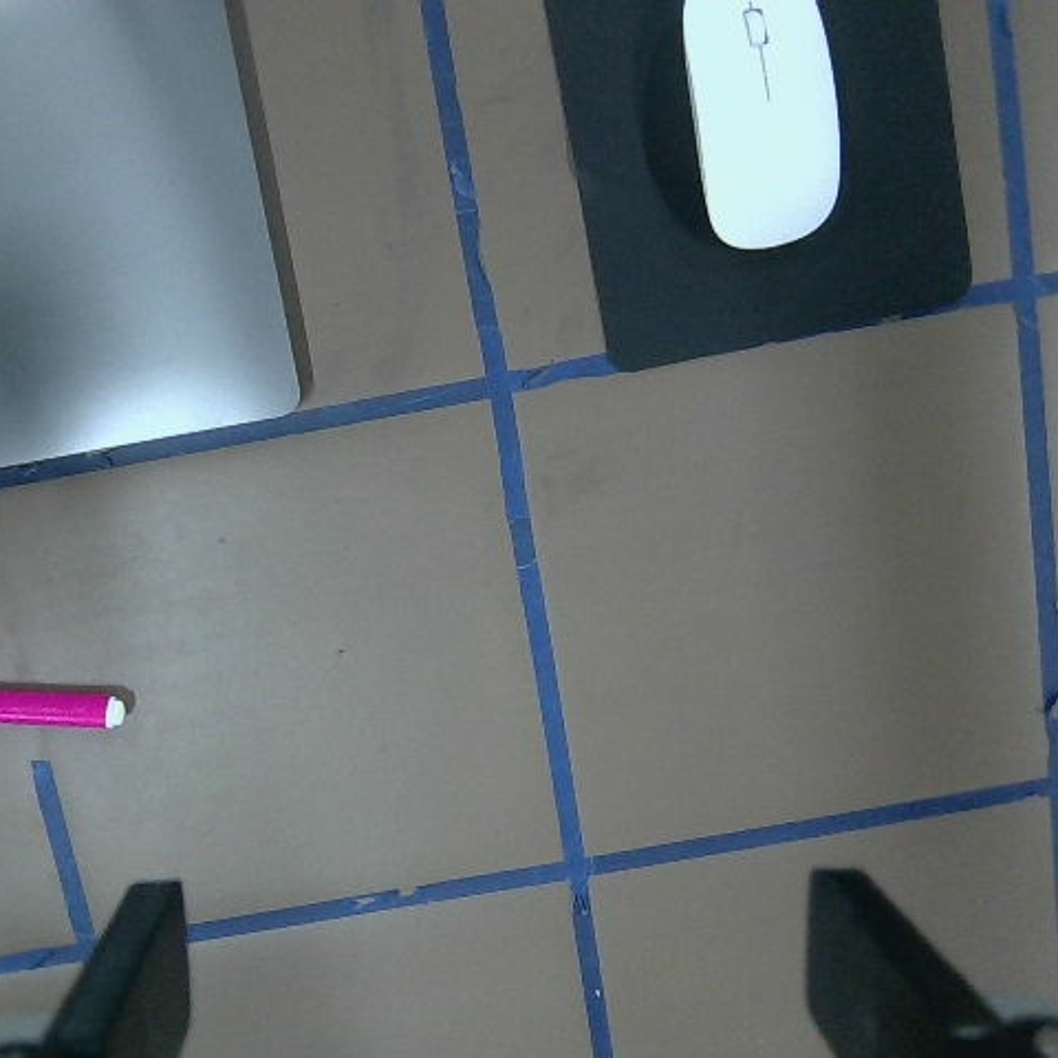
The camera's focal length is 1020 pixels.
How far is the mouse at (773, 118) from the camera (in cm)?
42.8
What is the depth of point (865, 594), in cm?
48.0
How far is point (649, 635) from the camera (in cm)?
48.3
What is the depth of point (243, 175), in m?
0.440
